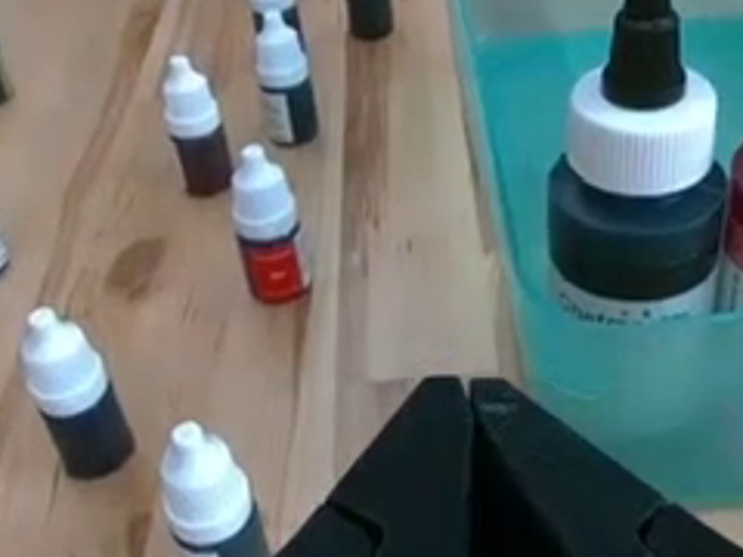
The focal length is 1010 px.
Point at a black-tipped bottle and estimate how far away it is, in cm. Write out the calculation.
Position in the image: (633, 181)
Edge pixels: (568, 142), (713, 142)
Apparent size = 713 − 568 = 145 px
True size ≈ 2.7 cm
Depth = focal length × true size ÷ apparent size = 1010 × 2.7 ÷ 145 = 18.8 cm
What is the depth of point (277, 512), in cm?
23.9
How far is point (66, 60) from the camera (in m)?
0.440
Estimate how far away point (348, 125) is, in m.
0.374
